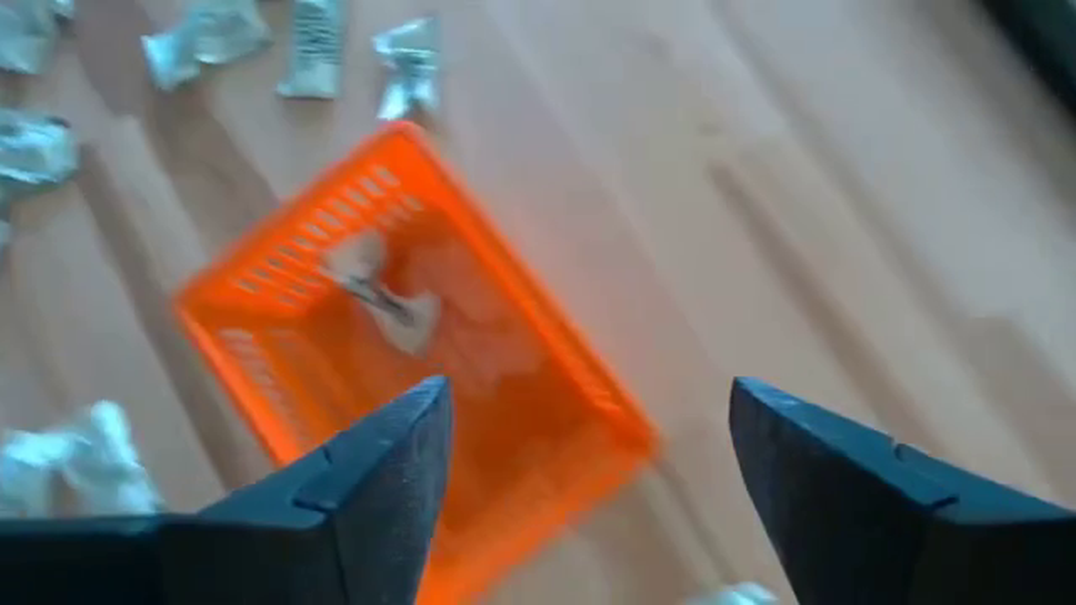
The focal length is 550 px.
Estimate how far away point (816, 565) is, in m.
0.078
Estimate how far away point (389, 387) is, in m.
0.247
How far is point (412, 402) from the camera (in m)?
0.092
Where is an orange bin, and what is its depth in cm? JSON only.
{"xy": [555, 434], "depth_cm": 23.8}
